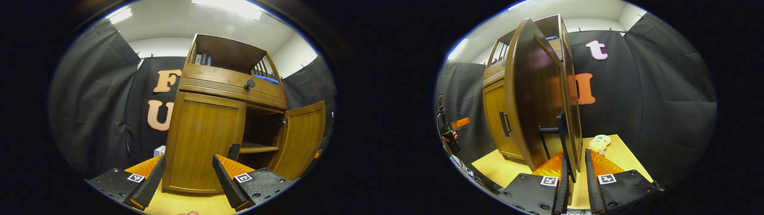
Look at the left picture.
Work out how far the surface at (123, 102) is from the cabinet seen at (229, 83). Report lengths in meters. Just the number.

0.920

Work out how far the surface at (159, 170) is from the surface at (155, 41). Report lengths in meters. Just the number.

2.403

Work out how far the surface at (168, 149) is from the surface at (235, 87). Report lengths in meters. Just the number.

0.367

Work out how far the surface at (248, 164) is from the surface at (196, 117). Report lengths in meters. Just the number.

0.651

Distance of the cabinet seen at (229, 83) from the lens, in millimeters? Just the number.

344

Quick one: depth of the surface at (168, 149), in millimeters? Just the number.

304

